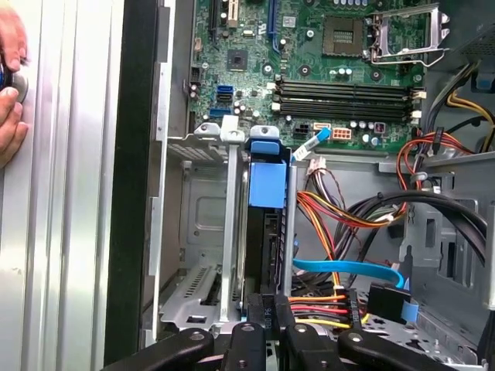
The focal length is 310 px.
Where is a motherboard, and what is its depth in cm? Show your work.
Location: (284, 65)
Edges: (191, 70), (422, 76)
Size in the image = √((422 − 191)² + (76 − 70)²) = 231 px
Physical size ≈ 24.0 cm
Depth = focal length × physical size / size in the image = 310 × 24.0 / 231 = 32.2 cm
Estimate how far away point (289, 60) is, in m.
0.320
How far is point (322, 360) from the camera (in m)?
0.088
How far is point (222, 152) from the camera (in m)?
0.245
